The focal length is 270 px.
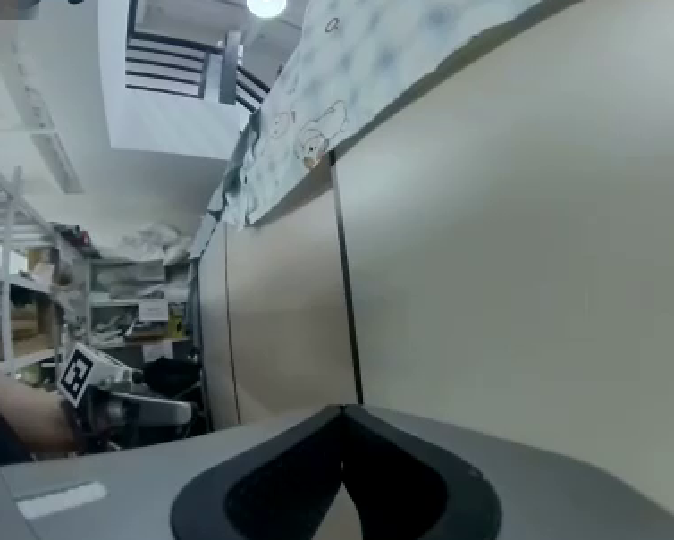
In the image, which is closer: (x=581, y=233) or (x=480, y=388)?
(x=581, y=233)

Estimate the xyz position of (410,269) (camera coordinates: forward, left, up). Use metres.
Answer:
(0.274, -0.076, 0.001)

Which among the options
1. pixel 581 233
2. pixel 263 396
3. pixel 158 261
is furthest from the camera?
pixel 158 261

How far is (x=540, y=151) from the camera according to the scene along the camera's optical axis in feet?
0.531

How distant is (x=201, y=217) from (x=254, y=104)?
136.9cm

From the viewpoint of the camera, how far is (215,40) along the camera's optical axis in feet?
8.422

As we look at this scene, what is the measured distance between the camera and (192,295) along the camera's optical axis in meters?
1.773

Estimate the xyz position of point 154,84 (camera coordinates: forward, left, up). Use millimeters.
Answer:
(2018, 1749, 1777)

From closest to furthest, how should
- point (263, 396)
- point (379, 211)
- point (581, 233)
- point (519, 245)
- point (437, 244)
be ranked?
1. point (581, 233)
2. point (519, 245)
3. point (437, 244)
4. point (379, 211)
5. point (263, 396)

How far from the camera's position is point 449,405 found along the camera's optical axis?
0.230 meters

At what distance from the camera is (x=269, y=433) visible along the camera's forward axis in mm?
83

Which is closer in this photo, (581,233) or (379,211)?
(581,233)

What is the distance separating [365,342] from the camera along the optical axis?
1.102 feet

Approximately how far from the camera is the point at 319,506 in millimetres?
83

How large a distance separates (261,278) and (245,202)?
0.246 metres

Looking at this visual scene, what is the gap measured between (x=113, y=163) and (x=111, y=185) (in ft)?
1.036

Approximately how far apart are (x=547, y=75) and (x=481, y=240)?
14.4cm

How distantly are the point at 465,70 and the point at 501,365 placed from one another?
267 millimetres

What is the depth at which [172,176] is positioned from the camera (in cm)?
219.7

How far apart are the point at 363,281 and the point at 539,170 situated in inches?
8.87

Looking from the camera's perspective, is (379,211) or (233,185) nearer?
(379,211)

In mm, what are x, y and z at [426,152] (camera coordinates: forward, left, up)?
(253, -90, 119)

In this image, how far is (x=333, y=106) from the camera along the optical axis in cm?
36.0
